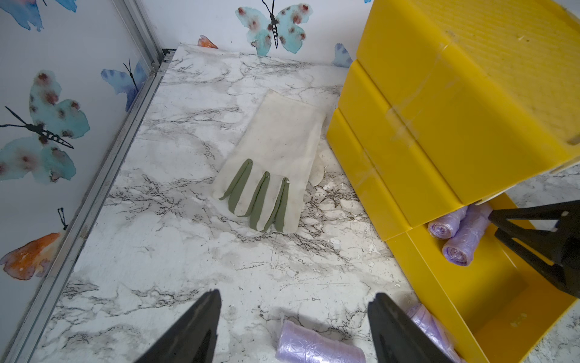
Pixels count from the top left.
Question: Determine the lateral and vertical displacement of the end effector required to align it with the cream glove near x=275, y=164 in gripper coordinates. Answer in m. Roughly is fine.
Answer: 0.03 left, then 0.04 down

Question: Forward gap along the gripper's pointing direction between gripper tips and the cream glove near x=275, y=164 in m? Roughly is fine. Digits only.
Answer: 0.26

